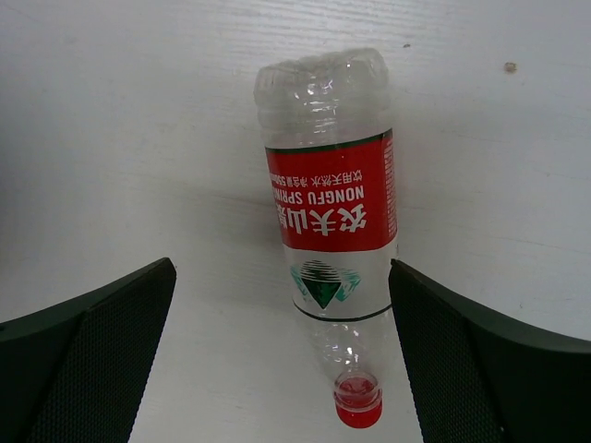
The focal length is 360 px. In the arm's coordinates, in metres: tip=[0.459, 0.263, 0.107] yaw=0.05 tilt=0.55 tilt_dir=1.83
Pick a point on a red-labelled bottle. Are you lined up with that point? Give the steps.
Red-labelled bottle: pixel (328, 231)
Going straight down, the gripper lands at: (291, 238)
Error right in the image ≈ 0.018 m
Error up in the image ≈ 0.007 m
Image right, in the arm's axes = (cos(yaw), sin(yaw)) = (cos(0.05), sin(0.05)) = (0.999, 0.050)
Image up, in the arm's axes = (-sin(yaw), cos(yaw)) = (-0.050, 0.999)
Move = error right × image right + error up × image up = 0.018 × (0.999, 0.050) + 0.007 × (-0.050, 0.999) = (0.018, 0.008) m
New position = tip + move = (0.459, 0.263) + (0.018, 0.008) = (0.477, 0.271) m
Length of the move = √(0.018² + 0.008²) = 0.01970 m
Lined up (within 0.02 m)? 0.01970 < 0.02, so yes
